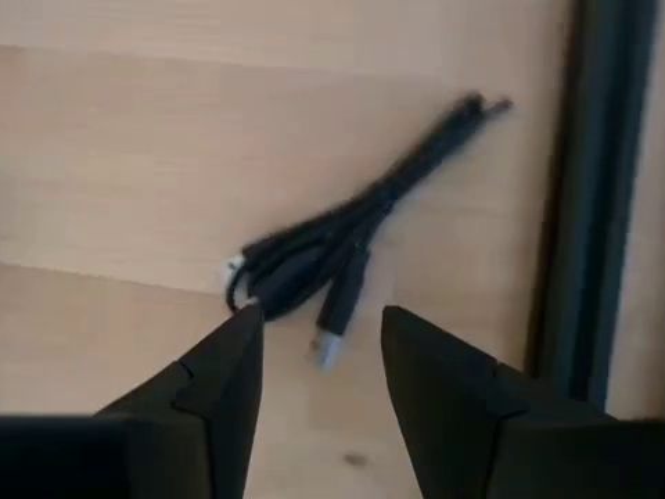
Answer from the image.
the black frame rail located at column 614, row 25 distance to camera (centimetres) = 16
the black frame rail located at column 614, row 25 alignment move from the tool axis (centimetres; count left and up as positive) = [-10, +7]
